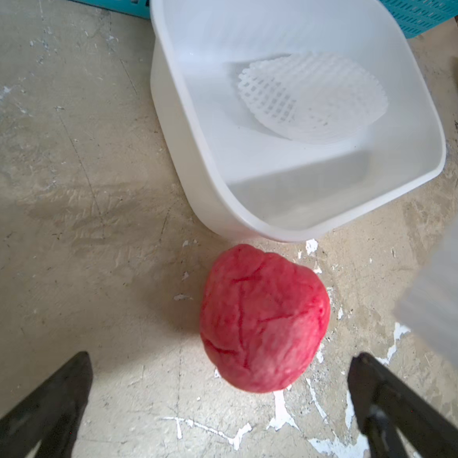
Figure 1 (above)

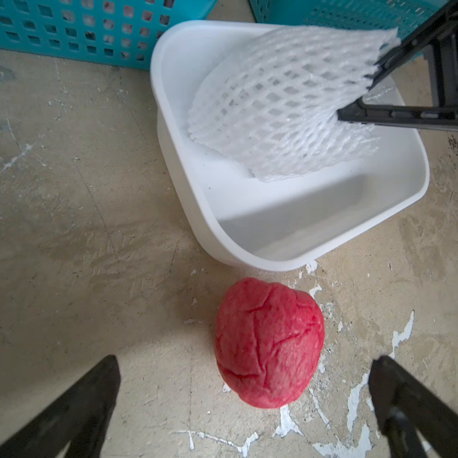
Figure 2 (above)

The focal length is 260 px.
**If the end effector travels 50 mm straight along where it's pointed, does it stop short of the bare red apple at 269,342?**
No

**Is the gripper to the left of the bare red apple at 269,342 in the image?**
Yes

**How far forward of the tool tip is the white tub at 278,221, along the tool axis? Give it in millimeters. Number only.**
148

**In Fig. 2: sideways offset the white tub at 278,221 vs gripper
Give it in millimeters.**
right by 29

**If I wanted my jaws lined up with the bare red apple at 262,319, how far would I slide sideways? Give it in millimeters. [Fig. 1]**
right by 18

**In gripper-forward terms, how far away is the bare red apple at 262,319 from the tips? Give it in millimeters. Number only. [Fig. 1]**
27

